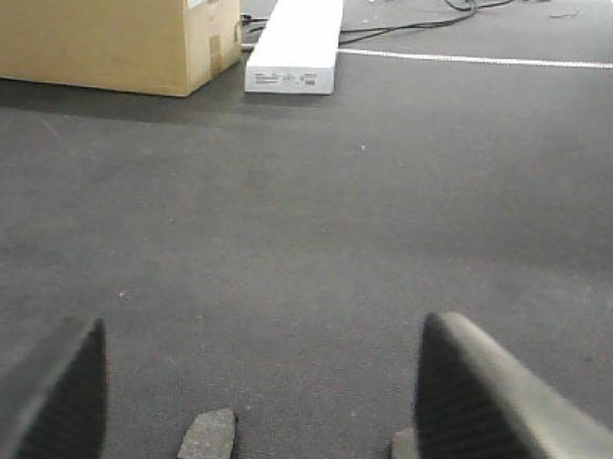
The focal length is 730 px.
### Next: point x=598, y=12 or point x=579, y=170, which is closer to the camera?
Looks like point x=579, y=170.

### Based on this photo, what's the distance between point x=598, y=12 and point x=318, y=47?
Somewhere around 0.841 metres.

### Find the distance between point x=600, y=267 and the camera.
Somewhere near 0.691 metres.

### Which object has the greater depth, point x=102, y=399 or point x=148, y=233?
Farther: point x=148, y=233

### What's the depth to point x=279, y=59?
1.154 metres.

### What's the depth to point x=318, y=47?
Depth: 1.209 metres.

### Tell me the distance between point x=102, y=399 and point x=148, y=233.
Approximately 0.602 metres.

### How far is point x=279, y=59 from point x=600, y=267?
It's about 0.634 metres.

